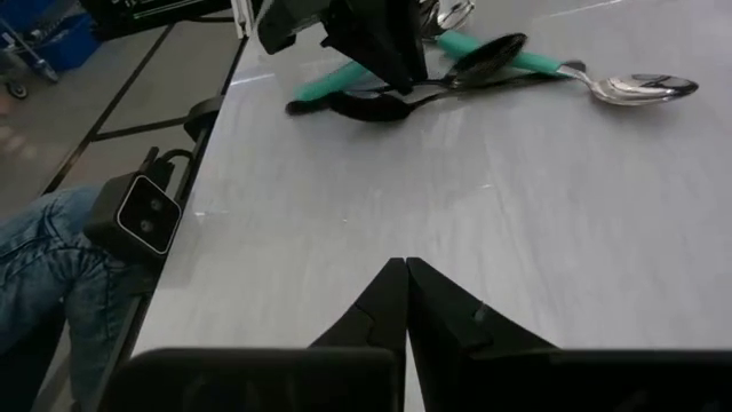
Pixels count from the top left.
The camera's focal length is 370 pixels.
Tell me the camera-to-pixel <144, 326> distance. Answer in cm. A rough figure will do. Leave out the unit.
22

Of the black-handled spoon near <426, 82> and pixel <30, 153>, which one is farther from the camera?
pixel <30, 153>

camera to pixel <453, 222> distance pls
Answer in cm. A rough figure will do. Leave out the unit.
22

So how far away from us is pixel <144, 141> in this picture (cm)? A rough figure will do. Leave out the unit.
184

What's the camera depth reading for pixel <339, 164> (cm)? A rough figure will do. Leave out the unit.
28

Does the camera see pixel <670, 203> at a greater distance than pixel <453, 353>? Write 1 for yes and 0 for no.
1

